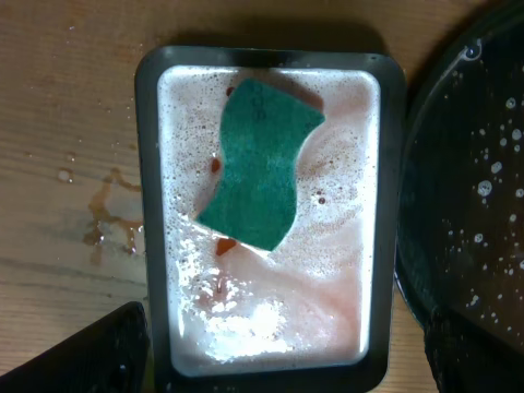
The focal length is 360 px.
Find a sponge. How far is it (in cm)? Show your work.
Pixel: (258, 164)
Endpoints: (235, 238), (281, 91)
Apparent size = √((281 - 235)² + (238 - 91)²) = 154 px
Physical size ≈ 11.6 cm
Distance = focal length · physical size / apparent size = 360 · 11.6 / 154 = 27.1 cm
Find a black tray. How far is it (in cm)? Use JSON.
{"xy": [391, 218], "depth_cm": 29.7}
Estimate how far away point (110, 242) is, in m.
0.28
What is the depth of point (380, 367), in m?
0.32
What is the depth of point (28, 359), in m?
0.29
